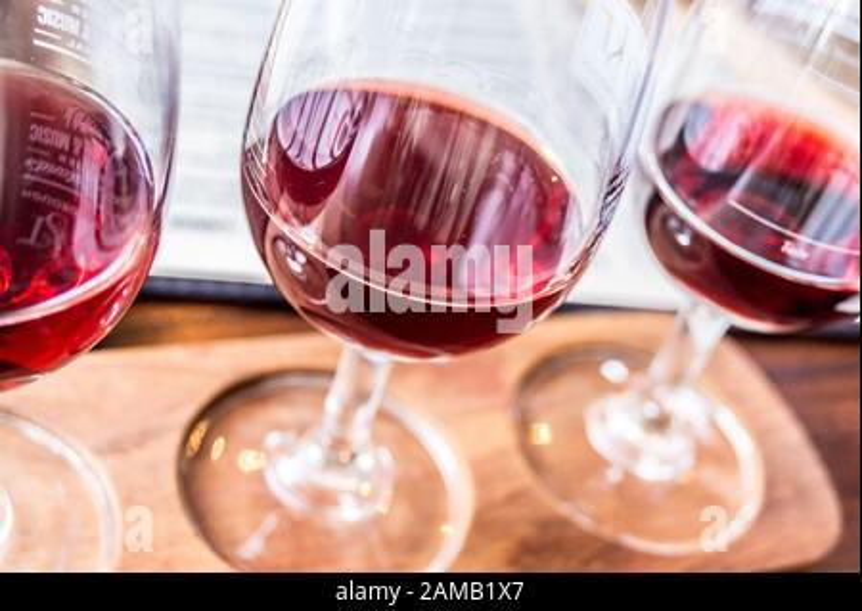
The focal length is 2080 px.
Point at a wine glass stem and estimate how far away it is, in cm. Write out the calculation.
Position in the image: (661, 405)
Endpoints: (623, 472), (713, 309)
Size in pixels = √((713 − 623)² + (472 − 309)²) = 186 px
Physical size ≈ 4.1 cm
Distance = focal length × physical size ÷ size in pixels = 2080 × 4.1 ÷ 186 = 45.8 cm
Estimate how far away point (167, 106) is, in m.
0.365
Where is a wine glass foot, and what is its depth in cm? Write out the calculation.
Position in the image: (315, 500)
Endpoints: (181, 458), (472, 516)
Size in pixels = √((472 − 181)² + (516 − 458)²) = 297 px
Physical size ≈ 6.0 cm
Distance = focal length × physical size ÷ size in pixels = 2080 × 6.0 ÷ 297 = 42.0 cm
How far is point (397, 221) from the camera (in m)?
0.370
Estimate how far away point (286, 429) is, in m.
0.436
